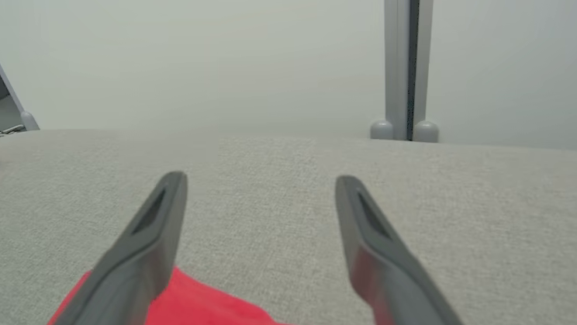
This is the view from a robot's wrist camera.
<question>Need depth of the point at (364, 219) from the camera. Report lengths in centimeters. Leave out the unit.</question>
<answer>9.0</answer>
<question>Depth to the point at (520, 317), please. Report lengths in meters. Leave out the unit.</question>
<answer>0.194</answer>
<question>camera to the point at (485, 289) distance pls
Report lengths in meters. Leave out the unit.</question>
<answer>0.211</answer>
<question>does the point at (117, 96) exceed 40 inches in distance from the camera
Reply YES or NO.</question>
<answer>NO</answer>
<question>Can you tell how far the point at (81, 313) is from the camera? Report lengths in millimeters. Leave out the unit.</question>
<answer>62</answer>
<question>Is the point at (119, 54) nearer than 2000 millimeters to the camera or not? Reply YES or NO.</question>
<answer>YES</answer>
